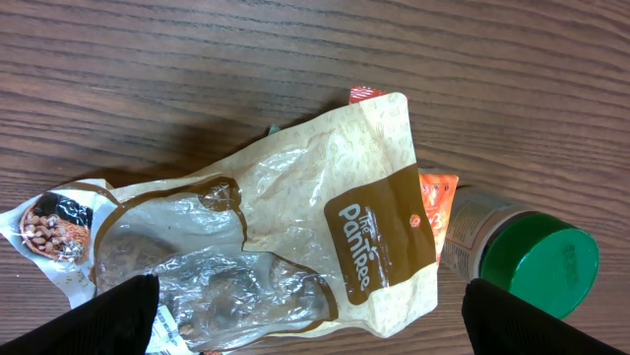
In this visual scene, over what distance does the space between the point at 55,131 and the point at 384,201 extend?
0.612 feet

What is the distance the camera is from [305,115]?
0.207 metres

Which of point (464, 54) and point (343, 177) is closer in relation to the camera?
point (343, 177)

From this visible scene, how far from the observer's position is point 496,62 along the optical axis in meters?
0.230

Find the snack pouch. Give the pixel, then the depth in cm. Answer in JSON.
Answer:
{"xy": [294, 227], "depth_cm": 17.1}

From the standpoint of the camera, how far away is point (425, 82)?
0.221m

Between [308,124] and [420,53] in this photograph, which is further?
[420,53]

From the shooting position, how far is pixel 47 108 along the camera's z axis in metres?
0.171

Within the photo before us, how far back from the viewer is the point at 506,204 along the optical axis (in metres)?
0.209

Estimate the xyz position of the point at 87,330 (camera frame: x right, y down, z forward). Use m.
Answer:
(-0.048, 0.033, 0.067)

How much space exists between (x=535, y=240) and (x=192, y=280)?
0.194 m

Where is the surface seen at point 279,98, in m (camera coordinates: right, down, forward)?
(-0.021, -0.049, 0.199)

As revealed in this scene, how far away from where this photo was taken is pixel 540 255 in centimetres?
17.8

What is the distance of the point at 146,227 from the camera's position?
17.1 centimetres

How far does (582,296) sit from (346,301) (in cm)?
14.5

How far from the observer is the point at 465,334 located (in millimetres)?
298

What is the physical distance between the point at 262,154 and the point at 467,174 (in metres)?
0.170
